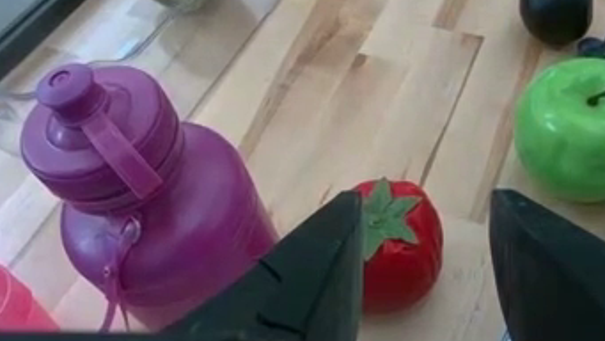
Input: If the purple bottle at column 165, row 221 started tipping sideways toward the tomato at column 401, row 221, which side of the purple bottle at column 165, row 221, right or left as the camera sees it, would need a brace?
Output: Right.
Input: Trimming a strip off just one side edge, which side, right or left, would you crop to cut out the purple bottle at column 165, row 221 but keep the tomato at column 401, row 221?
Output: Left.
